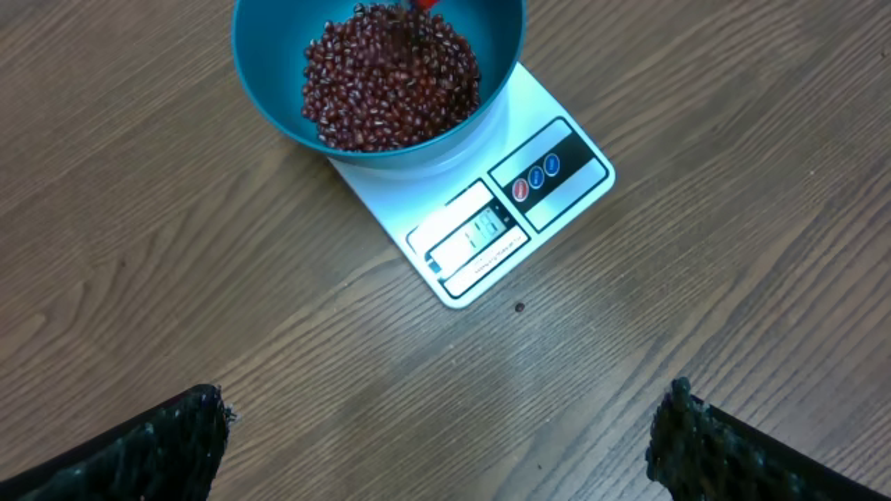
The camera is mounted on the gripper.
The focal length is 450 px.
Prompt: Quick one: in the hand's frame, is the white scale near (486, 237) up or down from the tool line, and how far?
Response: Down: 2.1 in.

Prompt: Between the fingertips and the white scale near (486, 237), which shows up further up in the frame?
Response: The white scale near (486, 237).

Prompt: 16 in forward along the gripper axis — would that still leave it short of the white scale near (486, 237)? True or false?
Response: False.

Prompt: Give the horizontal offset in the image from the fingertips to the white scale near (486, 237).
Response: Right: 1.1 in.

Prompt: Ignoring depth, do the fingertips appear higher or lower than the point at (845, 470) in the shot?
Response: Higher.

